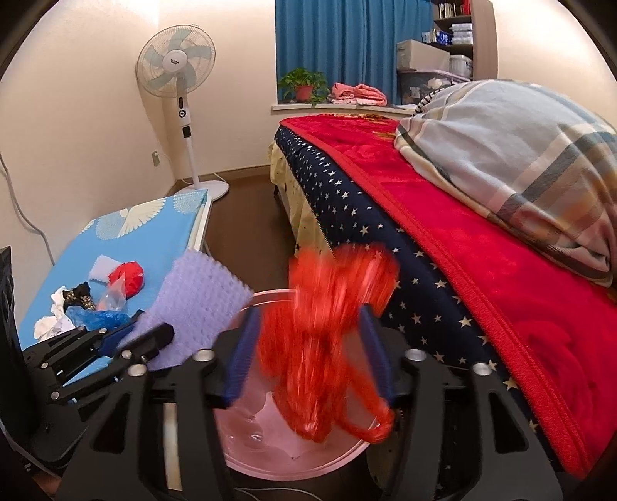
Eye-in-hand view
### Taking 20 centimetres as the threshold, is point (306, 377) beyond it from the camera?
no

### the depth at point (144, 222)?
The camera is 50.5 centimetres from point (144, 222).

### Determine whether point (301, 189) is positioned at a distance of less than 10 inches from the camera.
no

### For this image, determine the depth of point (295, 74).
140.3 centimetres.

